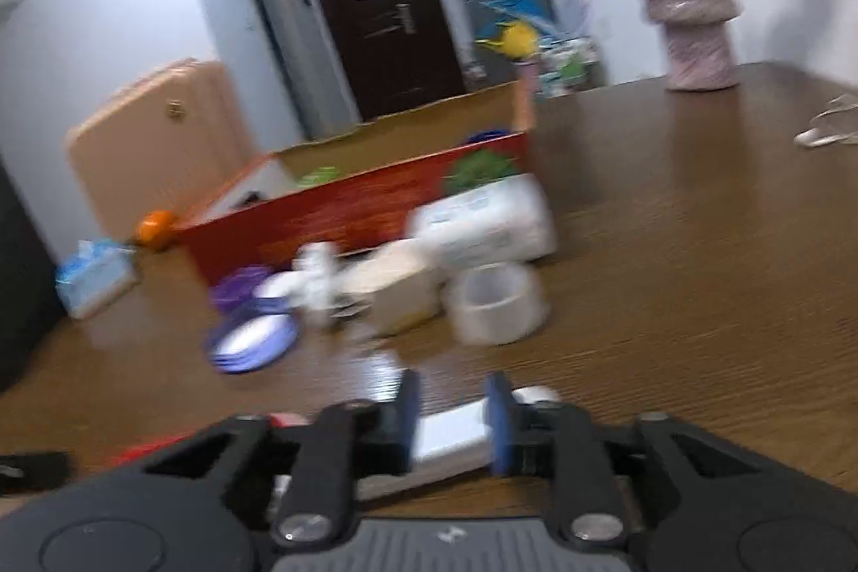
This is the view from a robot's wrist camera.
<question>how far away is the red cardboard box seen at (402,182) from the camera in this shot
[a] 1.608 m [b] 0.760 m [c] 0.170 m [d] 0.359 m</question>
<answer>[d]</answer>
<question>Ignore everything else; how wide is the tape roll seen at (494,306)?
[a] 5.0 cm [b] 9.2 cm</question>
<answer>[a]</answer>
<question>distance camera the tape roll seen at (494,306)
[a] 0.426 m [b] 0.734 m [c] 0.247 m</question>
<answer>[c]</answer>
